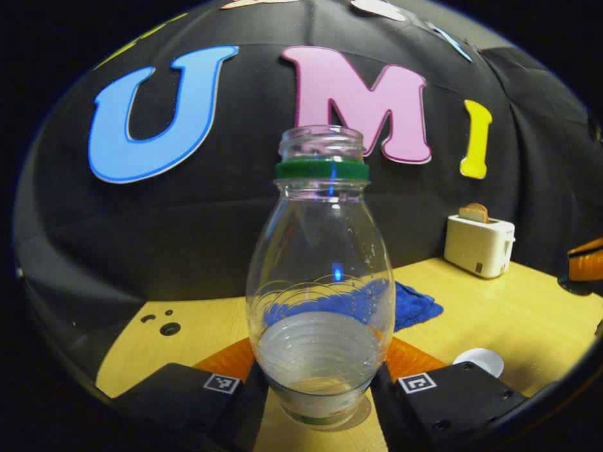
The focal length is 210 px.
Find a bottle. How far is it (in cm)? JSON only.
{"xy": [320, 278], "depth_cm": 6.9}
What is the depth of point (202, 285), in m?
0.367
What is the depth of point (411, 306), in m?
0.290
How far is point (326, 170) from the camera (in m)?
0.068
